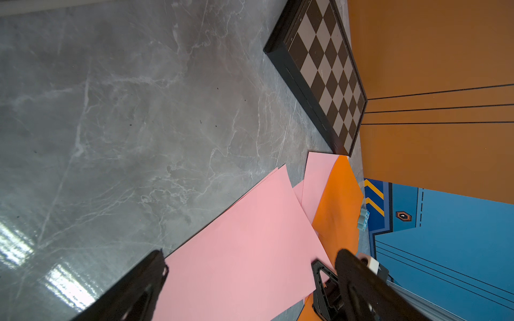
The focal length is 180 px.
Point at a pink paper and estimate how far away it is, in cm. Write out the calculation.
Position in the image: (320, 161)
Edges: (302, 208), (324, 153)
Span in the image = √((324 - 302)² + (208 - 153)²) = 59 px
Real span ≈ 13.0 cm
Distance from the camera = focal length · real span / span in the image = 180 · 13.0 / 59 = 39.7 cm
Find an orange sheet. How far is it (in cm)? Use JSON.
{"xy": [338, 212], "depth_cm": 51.4}
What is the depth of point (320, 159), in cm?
41.1
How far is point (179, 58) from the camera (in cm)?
19.4
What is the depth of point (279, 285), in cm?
35.9
